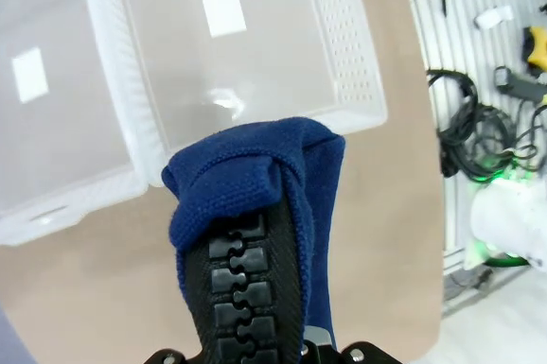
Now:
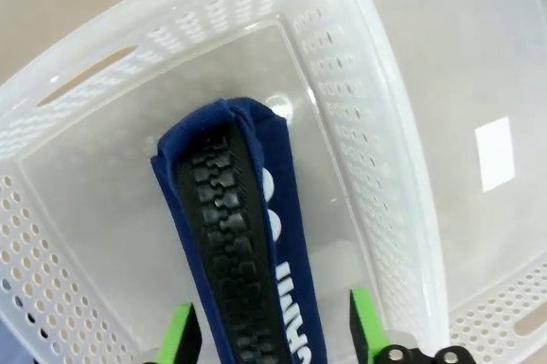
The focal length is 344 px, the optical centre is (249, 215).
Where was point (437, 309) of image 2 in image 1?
[109, 58]
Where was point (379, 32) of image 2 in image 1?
out of view
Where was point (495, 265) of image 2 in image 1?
[239, 106]
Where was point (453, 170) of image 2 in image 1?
[181, 18]
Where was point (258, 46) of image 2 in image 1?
out of view
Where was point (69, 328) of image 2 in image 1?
out of view
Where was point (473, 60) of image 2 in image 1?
out of view
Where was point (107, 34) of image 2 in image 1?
out of view
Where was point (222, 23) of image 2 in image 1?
out of view
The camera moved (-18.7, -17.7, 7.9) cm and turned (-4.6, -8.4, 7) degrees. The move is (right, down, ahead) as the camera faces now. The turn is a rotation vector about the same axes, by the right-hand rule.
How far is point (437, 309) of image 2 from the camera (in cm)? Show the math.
Match in image 1: (109, 58)
Lens distortion: too large to triangulate
Depth by eye ≈ 15.6 cm
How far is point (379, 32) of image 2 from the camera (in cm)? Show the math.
Match in image 1: out of view, so can't triangulate
Depth by eye ≈ 10.5 cm
